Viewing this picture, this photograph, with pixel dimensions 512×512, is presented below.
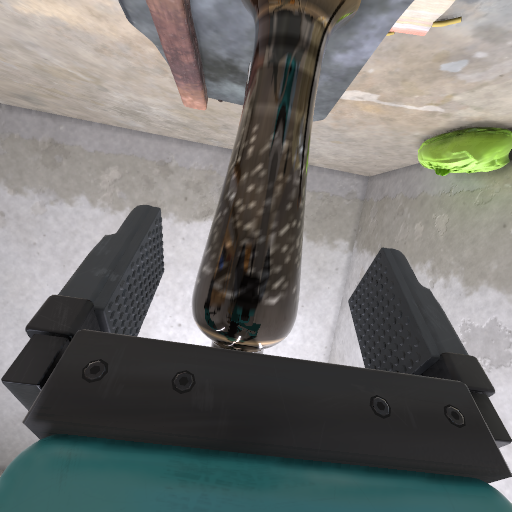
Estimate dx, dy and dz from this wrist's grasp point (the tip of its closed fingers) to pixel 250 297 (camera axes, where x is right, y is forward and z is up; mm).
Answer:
(-9, 67, -27)

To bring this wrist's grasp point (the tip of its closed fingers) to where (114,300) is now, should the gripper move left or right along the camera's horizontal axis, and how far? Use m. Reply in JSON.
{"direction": "left", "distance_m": 0.046}

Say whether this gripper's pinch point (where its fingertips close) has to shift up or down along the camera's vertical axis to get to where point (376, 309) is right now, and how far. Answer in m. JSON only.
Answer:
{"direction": "down", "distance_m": 0.021}

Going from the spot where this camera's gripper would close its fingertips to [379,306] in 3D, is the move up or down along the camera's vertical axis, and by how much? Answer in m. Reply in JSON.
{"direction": "down", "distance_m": 0.019}

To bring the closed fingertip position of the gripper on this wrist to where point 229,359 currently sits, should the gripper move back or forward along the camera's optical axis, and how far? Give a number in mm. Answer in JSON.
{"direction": "back", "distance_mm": 67}

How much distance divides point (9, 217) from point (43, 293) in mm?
544

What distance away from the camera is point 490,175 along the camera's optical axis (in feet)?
3.388

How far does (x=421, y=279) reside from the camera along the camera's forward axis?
130.5 cm

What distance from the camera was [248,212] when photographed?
0.198m

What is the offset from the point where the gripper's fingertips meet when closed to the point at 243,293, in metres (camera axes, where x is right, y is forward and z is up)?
(-0.013, 0.066, -0.025)

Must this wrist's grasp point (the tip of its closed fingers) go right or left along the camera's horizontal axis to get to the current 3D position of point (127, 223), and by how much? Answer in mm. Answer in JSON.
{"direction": "left", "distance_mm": 51}

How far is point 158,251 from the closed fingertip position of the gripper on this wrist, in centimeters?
4.8

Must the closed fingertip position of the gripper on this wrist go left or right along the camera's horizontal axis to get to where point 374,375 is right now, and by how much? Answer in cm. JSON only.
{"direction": "right", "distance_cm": 2.4}

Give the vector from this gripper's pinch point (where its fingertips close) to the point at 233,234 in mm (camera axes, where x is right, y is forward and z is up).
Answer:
(-21, 70, 17)

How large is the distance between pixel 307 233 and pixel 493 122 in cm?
123.0

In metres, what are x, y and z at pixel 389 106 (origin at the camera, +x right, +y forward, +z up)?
(0.427, 0.904, 0.479)

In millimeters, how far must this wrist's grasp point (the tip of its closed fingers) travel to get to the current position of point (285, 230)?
77

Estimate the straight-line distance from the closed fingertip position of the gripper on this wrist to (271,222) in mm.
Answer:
72

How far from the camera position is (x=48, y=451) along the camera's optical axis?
47 mm

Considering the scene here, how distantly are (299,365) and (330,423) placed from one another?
0.043 ft
